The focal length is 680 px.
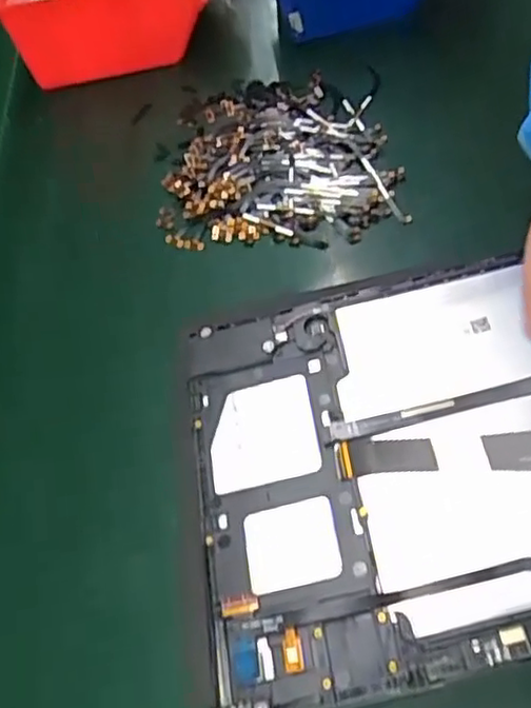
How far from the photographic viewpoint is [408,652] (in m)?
0.23

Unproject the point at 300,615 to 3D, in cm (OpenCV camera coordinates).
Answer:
(1.3, 8.7, 23.8)

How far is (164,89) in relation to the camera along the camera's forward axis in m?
0.44

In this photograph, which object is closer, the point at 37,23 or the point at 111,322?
the point at 37,23

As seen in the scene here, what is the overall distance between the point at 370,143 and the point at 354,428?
0.18m

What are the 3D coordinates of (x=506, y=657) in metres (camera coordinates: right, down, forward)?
(0.076, 0.094, 0.218)

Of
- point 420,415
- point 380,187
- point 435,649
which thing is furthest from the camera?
point 380,187

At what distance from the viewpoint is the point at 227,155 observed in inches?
15.52

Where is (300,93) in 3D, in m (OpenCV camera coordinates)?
(0.022, -0.161, 0.409)

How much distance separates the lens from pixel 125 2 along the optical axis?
15.77 inches

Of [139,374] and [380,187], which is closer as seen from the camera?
[380,187]

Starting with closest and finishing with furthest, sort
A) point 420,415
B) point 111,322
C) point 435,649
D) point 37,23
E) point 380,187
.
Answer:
1. point 435,649
2. point 420,415
3. point 380,187
4. point 37,23
5. point 111,322

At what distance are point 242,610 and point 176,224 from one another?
21.3 centimetres

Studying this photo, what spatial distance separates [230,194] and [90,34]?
5.74 inches

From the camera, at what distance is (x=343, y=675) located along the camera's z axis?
229mm

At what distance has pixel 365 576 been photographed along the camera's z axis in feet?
0.79

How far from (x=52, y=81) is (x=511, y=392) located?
0.36m

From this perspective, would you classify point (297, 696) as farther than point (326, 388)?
No

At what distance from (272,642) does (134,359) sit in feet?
0.87

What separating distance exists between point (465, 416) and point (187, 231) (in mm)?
189

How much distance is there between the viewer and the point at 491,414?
0.26 m

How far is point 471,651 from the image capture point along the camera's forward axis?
0.22m

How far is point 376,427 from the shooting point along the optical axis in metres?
0.27
